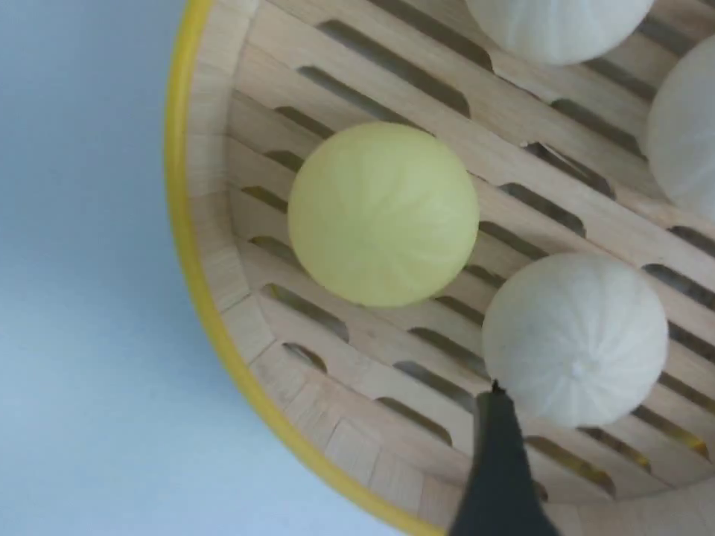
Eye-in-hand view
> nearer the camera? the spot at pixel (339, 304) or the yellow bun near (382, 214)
the yellow bun near (382, 214)
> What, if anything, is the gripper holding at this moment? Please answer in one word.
Nothing
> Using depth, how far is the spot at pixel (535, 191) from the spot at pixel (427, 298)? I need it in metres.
0.047 m
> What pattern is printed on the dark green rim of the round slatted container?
The rim of the container is yellow rather than dark green, and it shows no printed pattern.
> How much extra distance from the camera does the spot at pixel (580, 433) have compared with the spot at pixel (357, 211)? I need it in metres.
0.033 m
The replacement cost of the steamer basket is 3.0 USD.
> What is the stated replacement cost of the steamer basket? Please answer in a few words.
3.0 USD
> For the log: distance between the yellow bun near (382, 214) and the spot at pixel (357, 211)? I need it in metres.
0.007 m
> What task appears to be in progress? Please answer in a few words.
Handling bun-like items in a steamer
